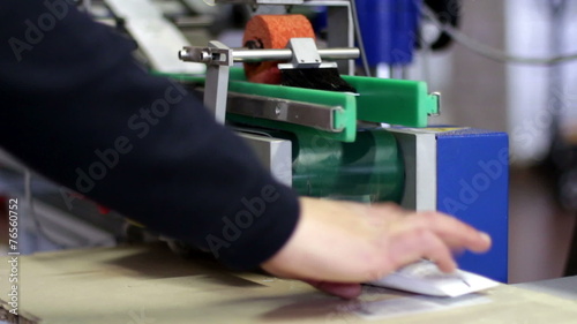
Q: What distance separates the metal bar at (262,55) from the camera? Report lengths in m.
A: 1.21
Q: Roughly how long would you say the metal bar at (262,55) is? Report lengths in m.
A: 0.17
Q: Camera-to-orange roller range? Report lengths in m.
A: 1.25
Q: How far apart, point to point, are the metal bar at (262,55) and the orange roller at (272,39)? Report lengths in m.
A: 0.04
